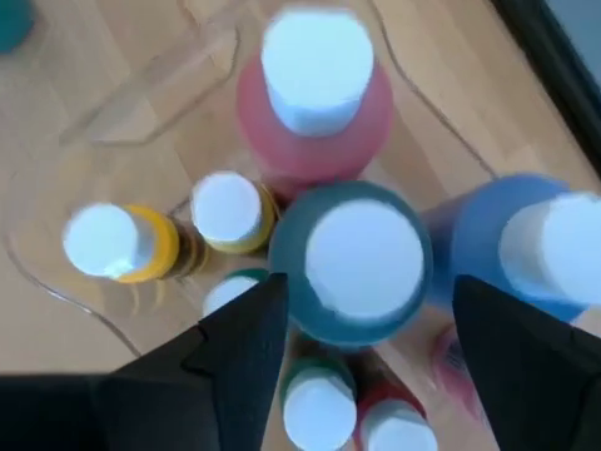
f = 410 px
Find the depth of the teal white-capped bottle @ x=358, y=262. In meters, please. Answer in JSON.
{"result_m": 0.110}
How far away from the viewer does the point at x=456, y=26 sit, in meters? Answer in JSON.
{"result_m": 0.272}
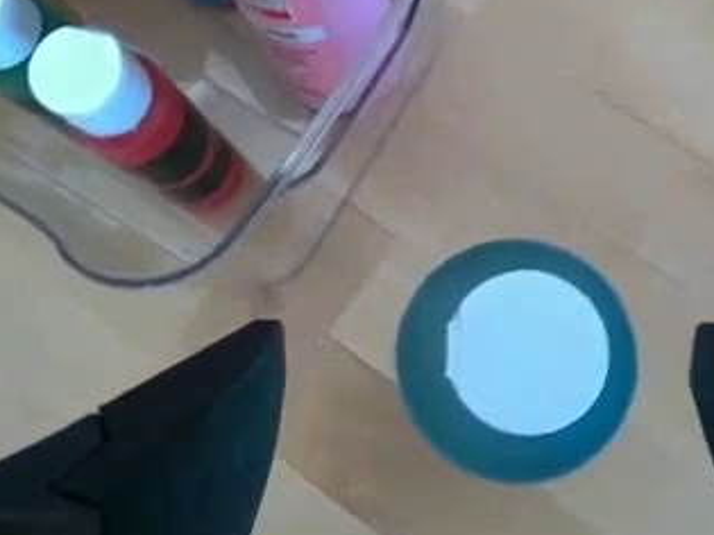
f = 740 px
Find the depth of the grey bottle @ x=515, y=361. In meters, please. Answer in JSON.
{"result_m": 0.122}
How far away from the viewer does the point at x=268, y=506 sit, in meters? Answer in JSON.
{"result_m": 0.285}
